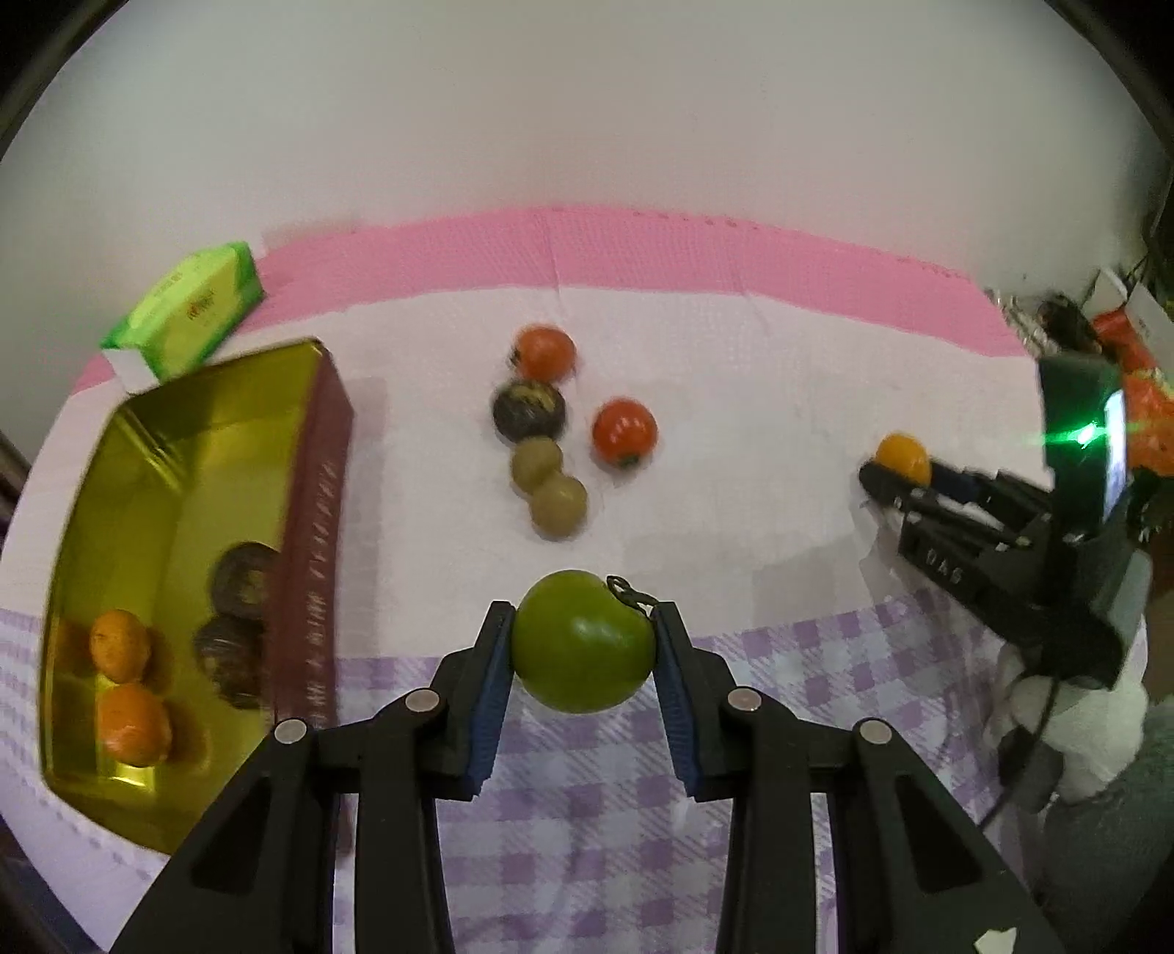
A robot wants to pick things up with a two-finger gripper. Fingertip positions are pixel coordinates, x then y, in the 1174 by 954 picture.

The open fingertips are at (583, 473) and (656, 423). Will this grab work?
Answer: Yes

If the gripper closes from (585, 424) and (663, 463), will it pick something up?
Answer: Yes

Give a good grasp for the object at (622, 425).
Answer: [[568, 435], [675, 457]]

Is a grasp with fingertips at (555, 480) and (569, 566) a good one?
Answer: No

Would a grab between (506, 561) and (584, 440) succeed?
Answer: No

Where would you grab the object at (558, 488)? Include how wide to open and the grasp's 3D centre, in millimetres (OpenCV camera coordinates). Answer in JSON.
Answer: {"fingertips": [[500, 513], [595, 478]], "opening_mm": 46, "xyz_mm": [-16, -1, 199]}

